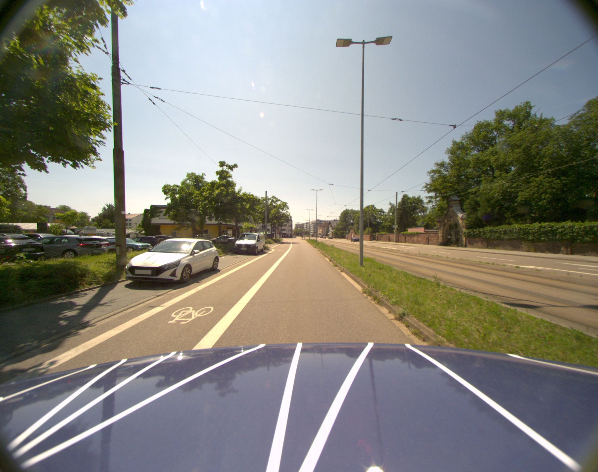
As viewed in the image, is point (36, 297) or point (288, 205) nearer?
point (36, 297)

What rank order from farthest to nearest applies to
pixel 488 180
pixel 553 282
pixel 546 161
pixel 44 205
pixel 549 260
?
pixel 44 205 → pixel 488 180 → pixel 546 161 → pixel 549 260 → pixel 553 282

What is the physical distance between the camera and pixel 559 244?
1649 cm

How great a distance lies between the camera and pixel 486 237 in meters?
22.6

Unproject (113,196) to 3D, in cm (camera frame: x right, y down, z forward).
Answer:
(-690, -157, 778)

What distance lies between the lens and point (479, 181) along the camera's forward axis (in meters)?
30.6

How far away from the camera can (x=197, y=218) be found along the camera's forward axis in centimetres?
2636

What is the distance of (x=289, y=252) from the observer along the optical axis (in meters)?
22.0

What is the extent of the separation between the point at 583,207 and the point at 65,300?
5369cm

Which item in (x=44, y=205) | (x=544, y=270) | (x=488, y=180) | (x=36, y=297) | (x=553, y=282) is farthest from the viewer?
(x=44, y=205)

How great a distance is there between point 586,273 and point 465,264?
4244 mm

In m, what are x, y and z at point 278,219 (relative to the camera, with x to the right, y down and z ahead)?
(-5.12, -4.32, 49.55)

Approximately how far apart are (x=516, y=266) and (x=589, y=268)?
3.40 m

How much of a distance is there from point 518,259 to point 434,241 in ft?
60.8

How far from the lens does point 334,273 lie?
8718 millimetres

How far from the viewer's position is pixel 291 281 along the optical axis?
24.9ft

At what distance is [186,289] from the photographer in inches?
276

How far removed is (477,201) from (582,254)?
10442mm

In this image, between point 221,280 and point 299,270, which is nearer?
point 221,280

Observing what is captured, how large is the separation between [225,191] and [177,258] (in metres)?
13.3

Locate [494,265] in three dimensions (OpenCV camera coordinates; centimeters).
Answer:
(1079, 151, 1169)

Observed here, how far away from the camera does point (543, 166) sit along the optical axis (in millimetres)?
19014

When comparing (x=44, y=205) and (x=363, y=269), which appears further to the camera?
(x=44, y=205)
